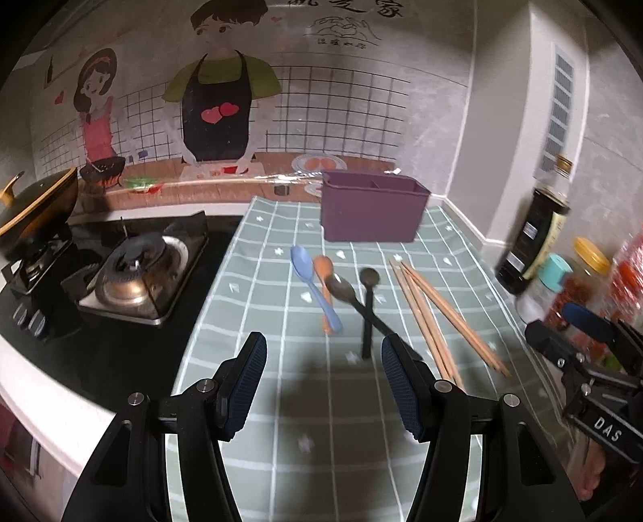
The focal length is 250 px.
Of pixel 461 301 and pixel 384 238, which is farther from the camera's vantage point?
pixel 384 238

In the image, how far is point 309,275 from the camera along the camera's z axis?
0.361 metres

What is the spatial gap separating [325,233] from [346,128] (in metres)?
0.235

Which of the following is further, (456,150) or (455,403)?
(456,150)

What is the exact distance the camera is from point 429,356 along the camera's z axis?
0.846ft

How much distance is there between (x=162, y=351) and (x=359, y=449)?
0.232 meters

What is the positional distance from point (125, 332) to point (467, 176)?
67.4 cm

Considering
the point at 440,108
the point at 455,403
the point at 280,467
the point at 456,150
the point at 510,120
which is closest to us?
the point at 455,403

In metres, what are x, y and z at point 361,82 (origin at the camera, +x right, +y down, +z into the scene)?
(0.080, -0.364, 0.403)

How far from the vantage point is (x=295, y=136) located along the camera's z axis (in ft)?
1.562

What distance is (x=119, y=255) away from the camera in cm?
30.8

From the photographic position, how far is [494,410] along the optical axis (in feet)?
0.187

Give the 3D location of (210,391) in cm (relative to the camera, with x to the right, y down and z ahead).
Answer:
(-3.7, 4.3, 6.9)

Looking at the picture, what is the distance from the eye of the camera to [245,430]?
0.585 ft

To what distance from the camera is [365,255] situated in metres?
0.410

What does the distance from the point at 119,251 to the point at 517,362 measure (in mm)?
633

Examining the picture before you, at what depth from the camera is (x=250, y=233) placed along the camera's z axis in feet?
1.408

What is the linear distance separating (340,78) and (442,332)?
1.604ft

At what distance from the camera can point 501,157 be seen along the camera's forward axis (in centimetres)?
33.6

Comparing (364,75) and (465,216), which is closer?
(364,75)

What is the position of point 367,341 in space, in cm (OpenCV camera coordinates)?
(5.3, 9.2, 27.3)

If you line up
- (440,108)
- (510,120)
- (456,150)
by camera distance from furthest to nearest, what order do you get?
(456,150) → (440,108) → (510,120)

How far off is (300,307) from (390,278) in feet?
0.483
